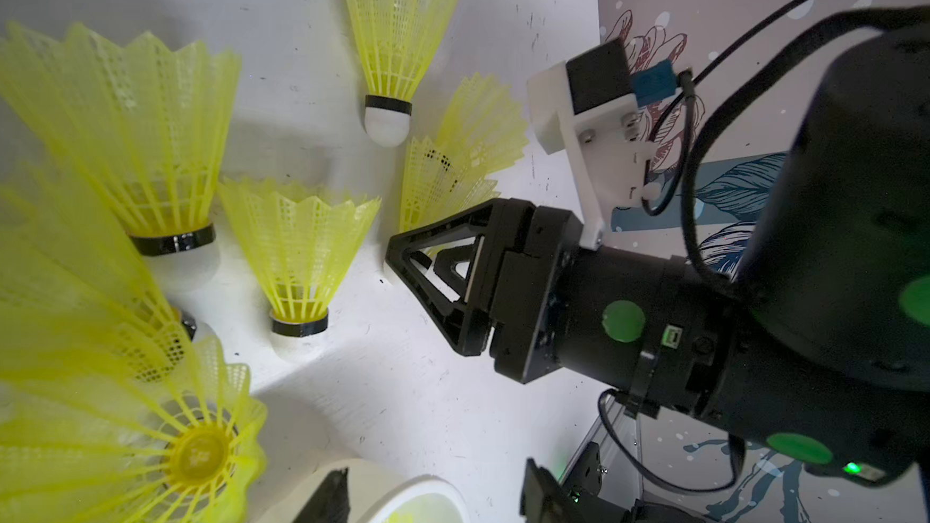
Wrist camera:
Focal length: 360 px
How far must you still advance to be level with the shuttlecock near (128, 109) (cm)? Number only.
4.8
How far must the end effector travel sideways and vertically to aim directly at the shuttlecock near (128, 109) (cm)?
left by 8.8 / up by 8.3
